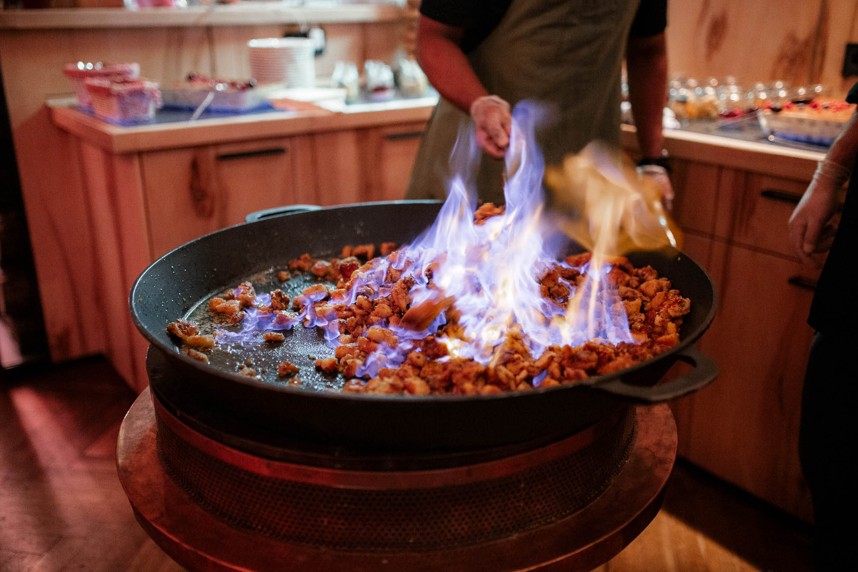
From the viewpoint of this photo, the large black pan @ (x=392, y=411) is 1.15 meters away.
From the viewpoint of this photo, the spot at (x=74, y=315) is 3.19 meters away.
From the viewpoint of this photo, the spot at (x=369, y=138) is 2.99 meters away.
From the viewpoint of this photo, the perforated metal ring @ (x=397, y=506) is 1.21 meters away.
